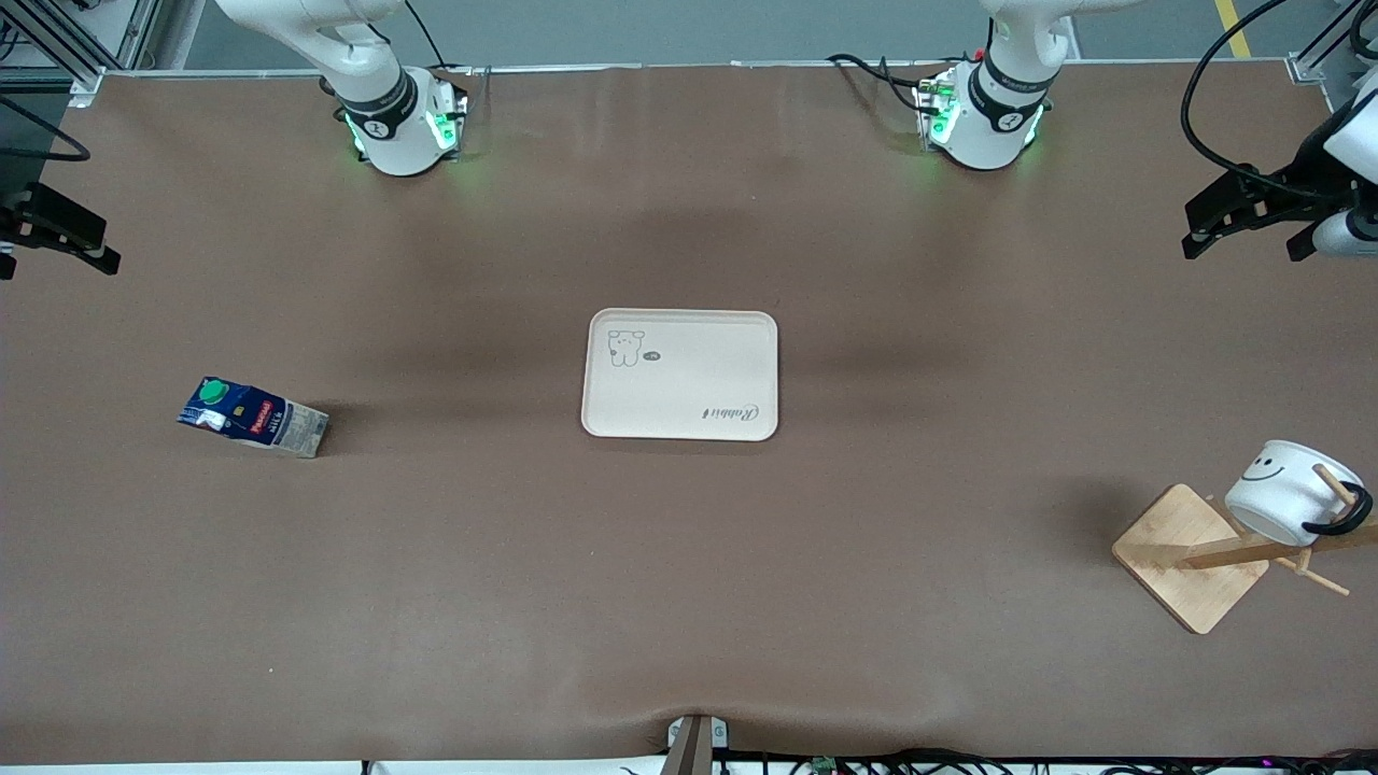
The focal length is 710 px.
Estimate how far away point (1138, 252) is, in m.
1.206
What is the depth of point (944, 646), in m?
0.989
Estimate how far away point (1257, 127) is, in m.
1.293
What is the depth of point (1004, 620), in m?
0.997
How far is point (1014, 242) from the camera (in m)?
1.209
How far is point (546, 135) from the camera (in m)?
1.303
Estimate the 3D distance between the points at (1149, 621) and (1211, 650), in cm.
8.3
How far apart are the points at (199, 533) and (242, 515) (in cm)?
6.4
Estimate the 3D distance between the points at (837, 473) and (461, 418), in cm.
59.2
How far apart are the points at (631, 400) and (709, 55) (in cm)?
172.7
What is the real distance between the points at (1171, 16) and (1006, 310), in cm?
213.0
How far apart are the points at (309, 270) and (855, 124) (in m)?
1.003
